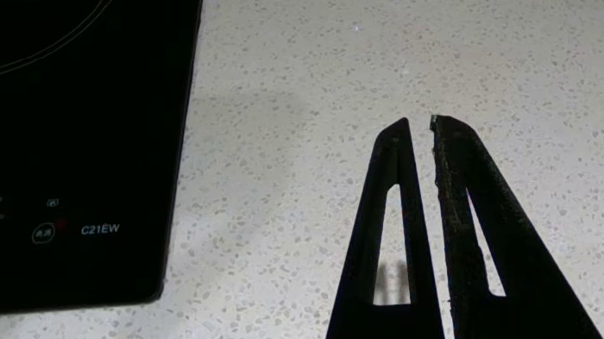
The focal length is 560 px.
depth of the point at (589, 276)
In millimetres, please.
271 mm.

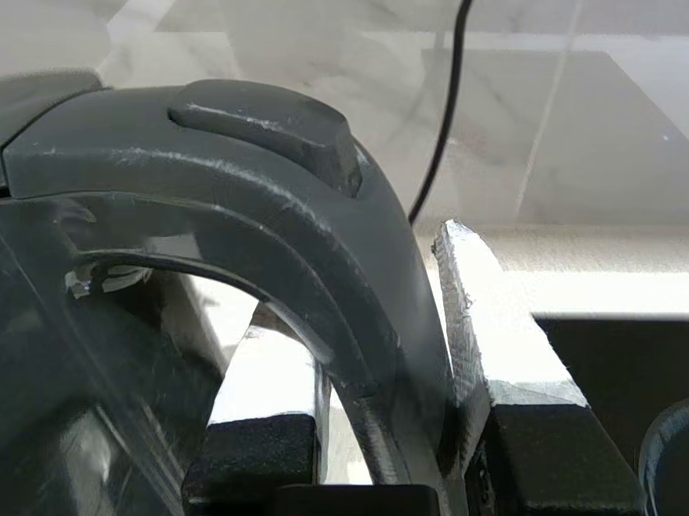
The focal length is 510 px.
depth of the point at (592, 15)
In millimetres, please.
331 mm.

